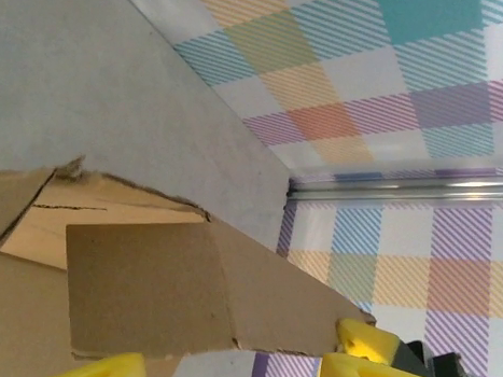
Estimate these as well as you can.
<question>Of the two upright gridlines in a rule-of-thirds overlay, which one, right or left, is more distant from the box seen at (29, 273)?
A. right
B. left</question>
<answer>A.</answer>
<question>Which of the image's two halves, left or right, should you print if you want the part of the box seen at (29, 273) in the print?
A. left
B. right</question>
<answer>A.</answer>
